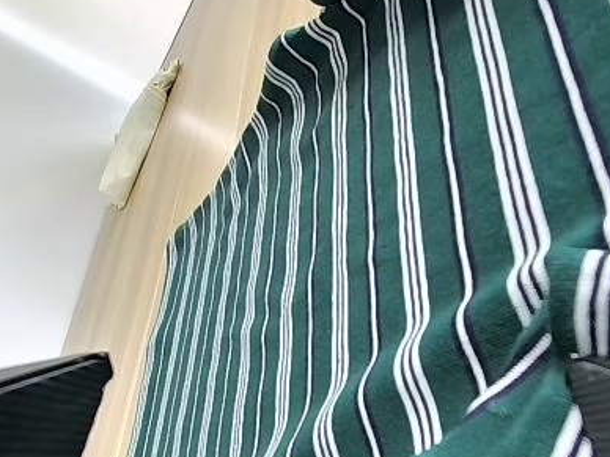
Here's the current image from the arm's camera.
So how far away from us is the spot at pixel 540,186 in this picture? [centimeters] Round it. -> 12 centimeters
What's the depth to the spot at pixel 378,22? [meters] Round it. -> 0.23 meters
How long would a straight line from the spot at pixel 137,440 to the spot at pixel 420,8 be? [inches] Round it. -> 12 inches
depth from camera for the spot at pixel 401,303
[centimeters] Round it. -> 15 centimeters
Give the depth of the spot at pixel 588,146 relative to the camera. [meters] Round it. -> 0.11 meters
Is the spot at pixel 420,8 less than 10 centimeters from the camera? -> nope
